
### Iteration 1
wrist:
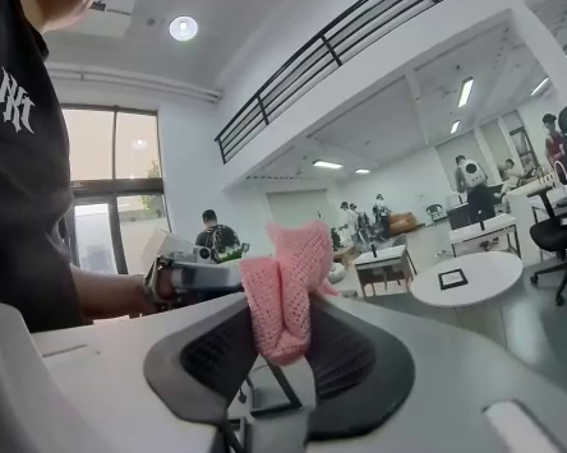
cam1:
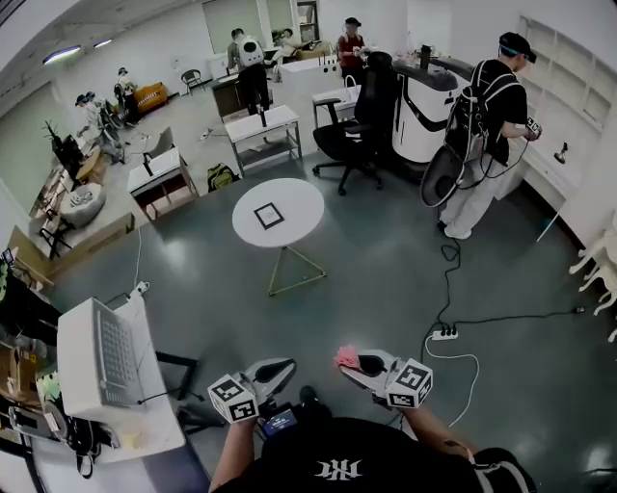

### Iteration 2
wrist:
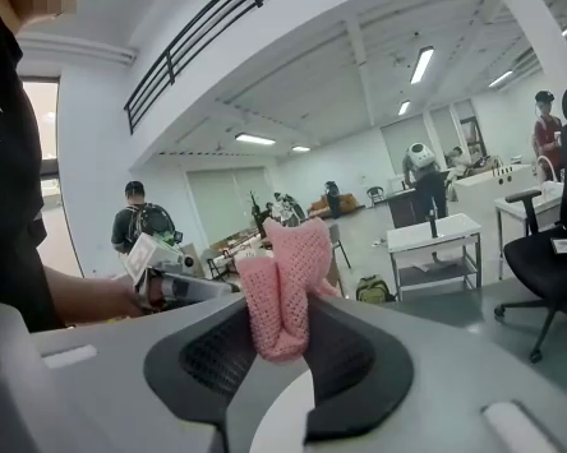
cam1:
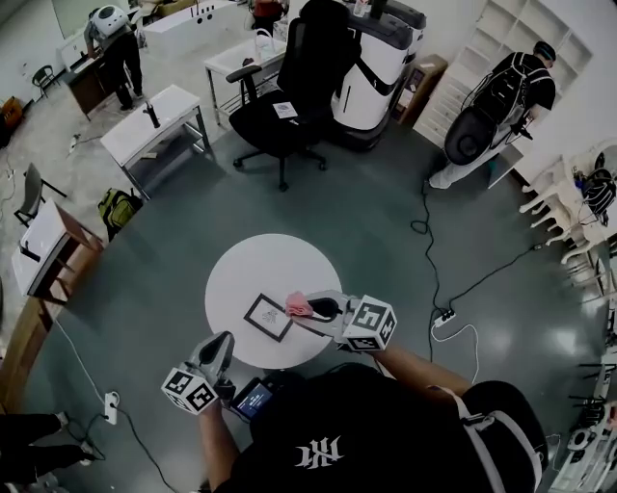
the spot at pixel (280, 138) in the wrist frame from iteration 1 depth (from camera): 2.82 m
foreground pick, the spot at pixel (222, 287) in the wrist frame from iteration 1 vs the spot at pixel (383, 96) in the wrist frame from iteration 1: The spot at pixel (222, 287) in the wrist frame from iteration 1
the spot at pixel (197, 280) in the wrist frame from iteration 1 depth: 0.21 m
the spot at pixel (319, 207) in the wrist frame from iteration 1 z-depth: 6.32 m
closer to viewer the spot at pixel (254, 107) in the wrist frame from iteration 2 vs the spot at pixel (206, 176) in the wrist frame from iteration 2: The spot at pixel (254, 107) in the wrist frame from iteration 2
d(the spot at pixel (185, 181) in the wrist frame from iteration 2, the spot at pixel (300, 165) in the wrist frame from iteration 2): 3.76 m
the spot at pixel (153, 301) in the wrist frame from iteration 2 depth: 0.26 m
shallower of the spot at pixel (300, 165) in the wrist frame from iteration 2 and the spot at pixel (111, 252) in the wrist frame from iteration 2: The spot at pixel (111, 252) in the wrist frame from iteration 2
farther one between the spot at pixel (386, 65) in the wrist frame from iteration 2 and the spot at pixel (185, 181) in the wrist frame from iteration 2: The spot at pixel (185, 181) in the wrist frame from iteration 2
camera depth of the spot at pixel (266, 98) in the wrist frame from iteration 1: 3.01 m
